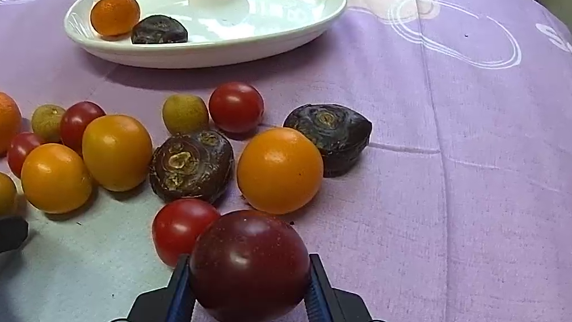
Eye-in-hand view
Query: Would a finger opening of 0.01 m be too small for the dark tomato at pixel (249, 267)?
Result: yes
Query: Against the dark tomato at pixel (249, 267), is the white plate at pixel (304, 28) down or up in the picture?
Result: up
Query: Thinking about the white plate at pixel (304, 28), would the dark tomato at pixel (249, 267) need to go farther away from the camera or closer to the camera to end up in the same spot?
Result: farther
